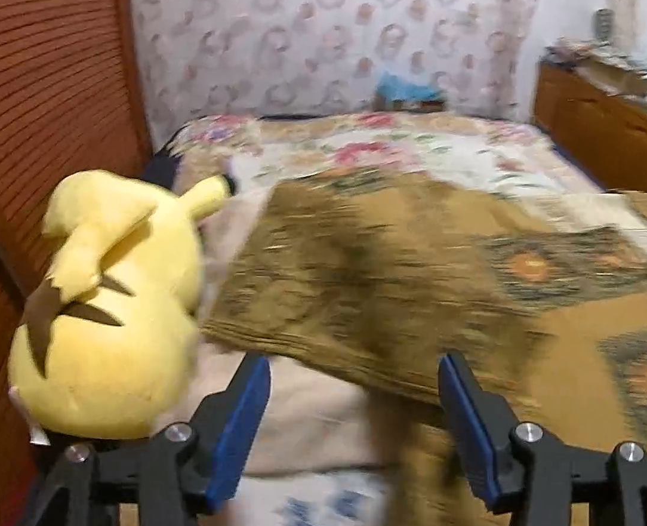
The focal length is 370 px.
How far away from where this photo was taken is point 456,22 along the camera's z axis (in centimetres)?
159.6

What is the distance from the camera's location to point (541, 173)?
997 mm

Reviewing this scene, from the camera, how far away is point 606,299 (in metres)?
0.227

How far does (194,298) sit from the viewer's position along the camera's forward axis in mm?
500

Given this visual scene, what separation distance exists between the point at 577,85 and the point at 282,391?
6.946 feet

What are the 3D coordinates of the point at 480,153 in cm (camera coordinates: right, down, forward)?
(50.8, -36.4, 109.5)

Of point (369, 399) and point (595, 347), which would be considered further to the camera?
point (595, 347)

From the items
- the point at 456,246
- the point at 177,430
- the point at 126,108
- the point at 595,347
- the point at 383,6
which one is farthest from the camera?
the point at 383,6

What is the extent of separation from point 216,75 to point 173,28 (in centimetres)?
37.8

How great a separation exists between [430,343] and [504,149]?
3.955 ft

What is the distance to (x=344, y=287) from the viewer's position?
0.197 metres

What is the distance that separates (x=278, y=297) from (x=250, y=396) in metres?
0.104

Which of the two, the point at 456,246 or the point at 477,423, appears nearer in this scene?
the point at 477,423

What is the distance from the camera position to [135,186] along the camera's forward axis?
45.7 centimetres

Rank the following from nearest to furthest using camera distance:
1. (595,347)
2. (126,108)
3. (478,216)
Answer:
1. (595,347)
2. (478,216)
3. (126,108)

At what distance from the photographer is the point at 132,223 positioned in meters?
0.418

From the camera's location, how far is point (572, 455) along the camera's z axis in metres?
0.060

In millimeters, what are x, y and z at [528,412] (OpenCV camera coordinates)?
(110, 82, 166)

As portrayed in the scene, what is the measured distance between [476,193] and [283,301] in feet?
0.814

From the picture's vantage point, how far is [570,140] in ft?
5.284

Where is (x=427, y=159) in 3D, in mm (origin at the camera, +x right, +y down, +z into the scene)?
(308, -311, 1045)

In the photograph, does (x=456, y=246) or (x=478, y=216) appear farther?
(x=478, y=216)

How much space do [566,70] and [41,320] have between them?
234.2cm
